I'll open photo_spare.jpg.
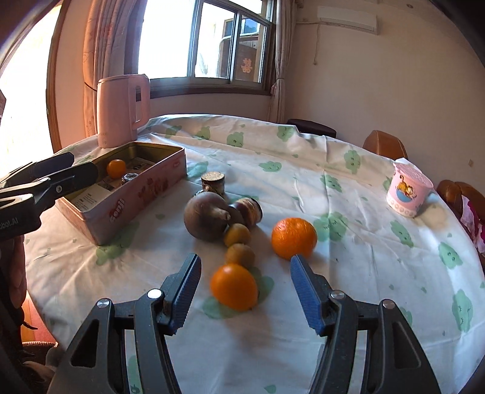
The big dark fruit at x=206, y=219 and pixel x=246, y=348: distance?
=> about 11.6 centimetres
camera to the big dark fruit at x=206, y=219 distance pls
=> about 16.8 centimetres
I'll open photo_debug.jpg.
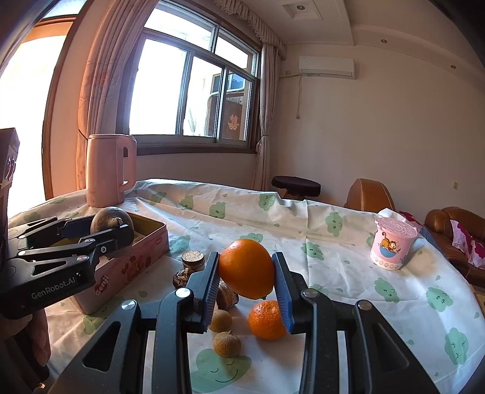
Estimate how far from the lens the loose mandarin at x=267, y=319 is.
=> about 15.5 centimetres
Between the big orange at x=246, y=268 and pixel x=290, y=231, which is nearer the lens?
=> the big orange at x=246, y=268
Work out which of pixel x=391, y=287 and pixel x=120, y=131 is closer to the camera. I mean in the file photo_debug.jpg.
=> pixel x=391, y=287
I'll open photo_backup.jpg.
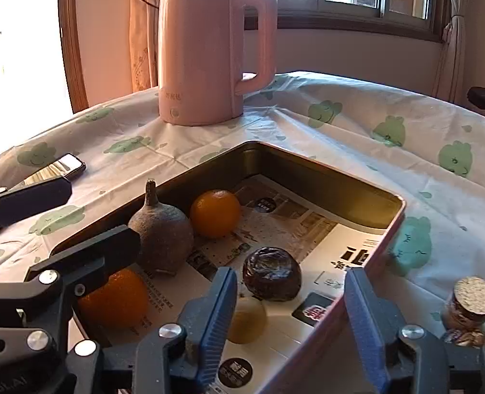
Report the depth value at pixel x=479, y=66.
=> about 158.0 centimetres
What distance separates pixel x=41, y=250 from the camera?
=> about 21.7 centimetres
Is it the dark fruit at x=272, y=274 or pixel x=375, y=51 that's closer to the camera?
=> the dark fruit at x=272, y=274
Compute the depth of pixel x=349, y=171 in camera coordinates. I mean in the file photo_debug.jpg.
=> about 208.1 centimetres
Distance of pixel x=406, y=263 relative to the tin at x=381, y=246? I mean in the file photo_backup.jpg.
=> about 5.8 centimetres
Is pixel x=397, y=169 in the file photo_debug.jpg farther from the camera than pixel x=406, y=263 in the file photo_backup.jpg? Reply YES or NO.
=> YES
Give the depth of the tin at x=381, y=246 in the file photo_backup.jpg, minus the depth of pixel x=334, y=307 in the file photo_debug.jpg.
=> 9.0 centimetres
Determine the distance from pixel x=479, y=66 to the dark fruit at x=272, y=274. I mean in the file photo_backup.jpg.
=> about 253.0 centimetres
